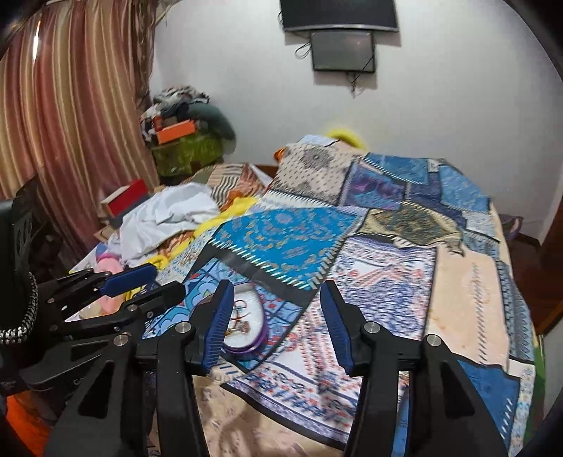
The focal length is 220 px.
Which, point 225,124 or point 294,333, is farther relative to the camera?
point 225,124

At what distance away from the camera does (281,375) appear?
17.0cm

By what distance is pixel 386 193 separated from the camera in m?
0.60

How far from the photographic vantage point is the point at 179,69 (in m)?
1.41

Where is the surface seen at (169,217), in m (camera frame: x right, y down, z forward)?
(-0.376, -0.055, 0.719)

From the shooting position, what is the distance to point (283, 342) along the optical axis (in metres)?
0.24

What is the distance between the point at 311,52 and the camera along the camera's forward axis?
974mm

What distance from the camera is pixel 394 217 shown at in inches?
17.06

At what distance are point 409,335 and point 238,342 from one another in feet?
0.62

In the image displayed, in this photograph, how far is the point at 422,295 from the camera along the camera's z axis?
0.727 ft

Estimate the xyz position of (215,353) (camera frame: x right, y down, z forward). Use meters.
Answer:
(-0.024, 0.049, 0.076)

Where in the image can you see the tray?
(262, 336)

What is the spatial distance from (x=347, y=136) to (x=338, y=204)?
97.9cm

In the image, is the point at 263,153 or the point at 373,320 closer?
the point at 373,320

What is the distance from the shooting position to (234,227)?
1.338ft

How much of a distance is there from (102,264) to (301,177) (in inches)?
27.81

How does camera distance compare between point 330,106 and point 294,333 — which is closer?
point 294,333

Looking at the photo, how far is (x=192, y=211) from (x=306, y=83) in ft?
3.70
